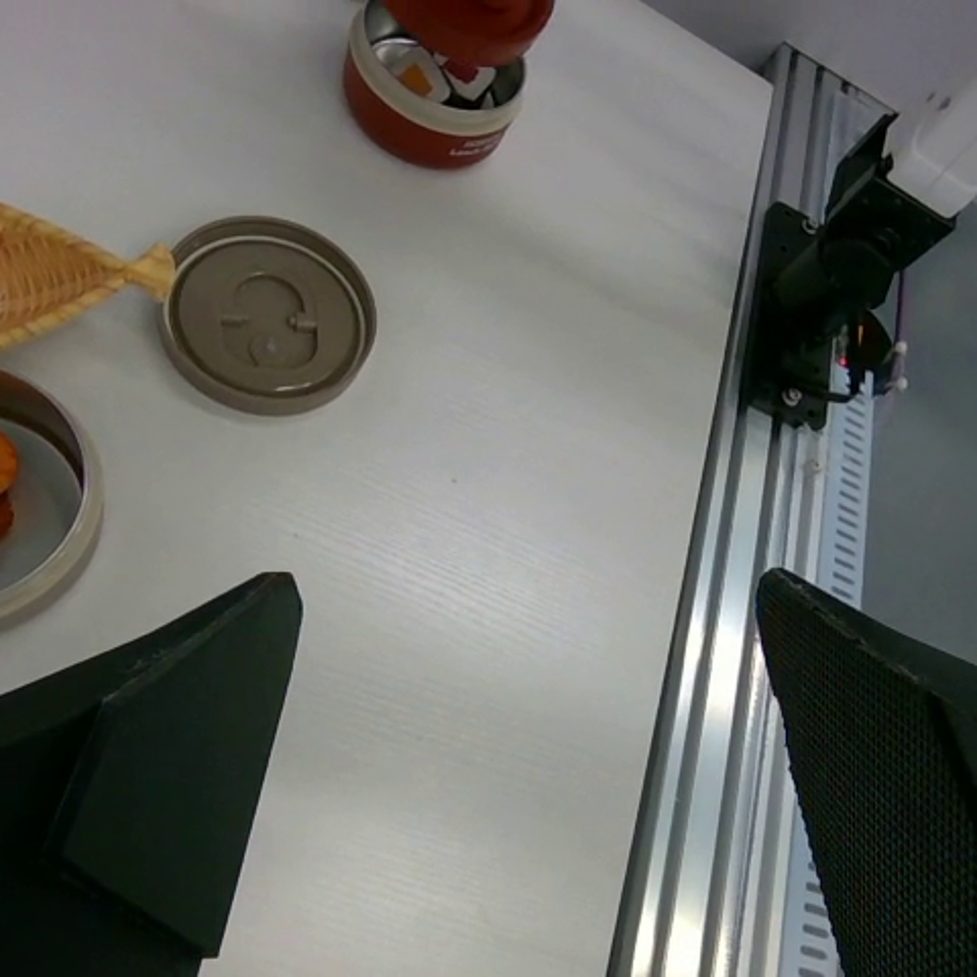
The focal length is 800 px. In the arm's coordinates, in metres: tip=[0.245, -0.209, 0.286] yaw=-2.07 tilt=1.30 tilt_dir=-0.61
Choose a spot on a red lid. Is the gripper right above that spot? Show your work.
Red lid: pixel (479, 31)
Spot straight below the gripper: (329, 740)
Error right in the image ~ 0.033 m
Error up in the image ~ 0.377 m
Image right, in the arm's axes = (cos(yaw), sin(yaw)) = (cos(-2.07), sin(-2.07)) = (-0.479, -0.878)
Image up, in the arm's axes = (-sin(yaw), cos(yaw)) = (0.878, -0.479)
Move = error right * image right + error up * image up = 0.033 * (-0.479, -0.878) + 0.377 * (0.878, -0.479) = (0.315, -0.210) m
New position = tip + move = (0.245, -0.209) + (0.315, -0.210) = (0.560, -0.419) m
Length of the move = sqrt(0.315**2 + (-0.210)**2) = 0.379 m
Lined up (within 0.02 m)? 0.379 >= 0.02, so no
